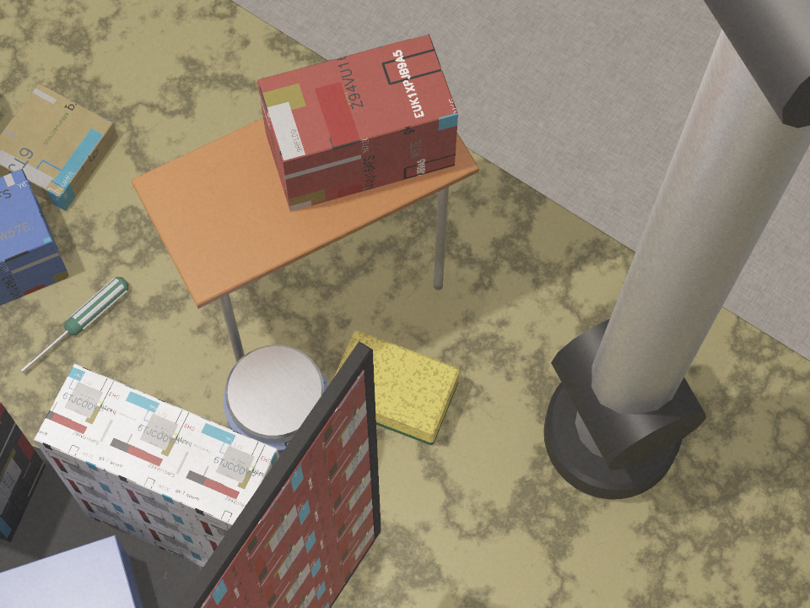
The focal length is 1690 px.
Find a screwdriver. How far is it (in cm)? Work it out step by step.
Position in the image: (89, 312)
Edges: (22, 371), (125, 280)
Span in pixels = √((125 - 22)² + (371 - 280)²) = 137 px
Physical span ≈ 10.9 cm
Distance = focal length · physical span / span in pixels = 1690 · 10.9 / 137 = 134.5 cm
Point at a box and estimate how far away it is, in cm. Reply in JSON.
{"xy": [150, 464], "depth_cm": 111.1}
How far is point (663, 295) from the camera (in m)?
1.00
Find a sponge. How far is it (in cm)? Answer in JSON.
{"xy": [407, 388], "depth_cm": 131.4}
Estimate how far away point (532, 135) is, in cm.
245.5
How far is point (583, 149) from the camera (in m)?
2.45
